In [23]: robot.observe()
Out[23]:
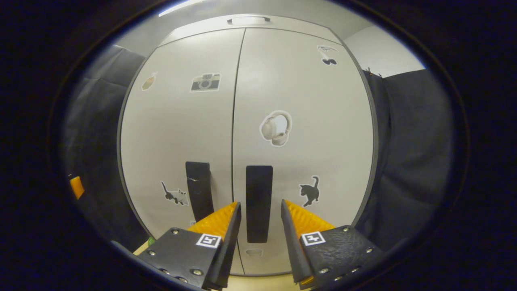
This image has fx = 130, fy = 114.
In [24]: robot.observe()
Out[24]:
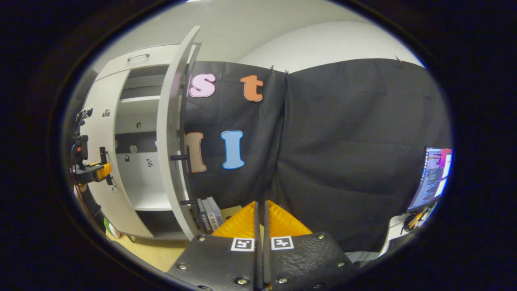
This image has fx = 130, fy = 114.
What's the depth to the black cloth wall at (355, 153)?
50.0 cm
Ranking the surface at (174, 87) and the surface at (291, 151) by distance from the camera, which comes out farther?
the surface at (291, 151)
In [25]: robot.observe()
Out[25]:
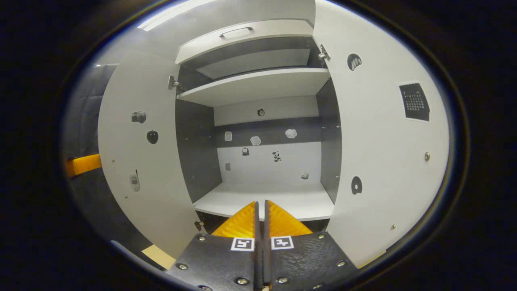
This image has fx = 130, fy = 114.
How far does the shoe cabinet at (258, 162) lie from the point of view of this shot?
63.9 cm
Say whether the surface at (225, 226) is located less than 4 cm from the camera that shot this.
no
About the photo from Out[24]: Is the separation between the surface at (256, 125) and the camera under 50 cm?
no
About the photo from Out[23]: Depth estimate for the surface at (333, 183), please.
18.0 cm
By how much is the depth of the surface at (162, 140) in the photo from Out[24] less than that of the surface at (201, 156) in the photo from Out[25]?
38.9 cm
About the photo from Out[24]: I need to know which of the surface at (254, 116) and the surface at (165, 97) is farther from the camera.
the surface at (254, 116)
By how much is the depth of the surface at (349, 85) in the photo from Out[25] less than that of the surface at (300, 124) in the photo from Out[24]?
58.7 cm
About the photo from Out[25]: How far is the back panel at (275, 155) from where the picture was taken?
61.8 cm
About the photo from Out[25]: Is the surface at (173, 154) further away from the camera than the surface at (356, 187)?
yes
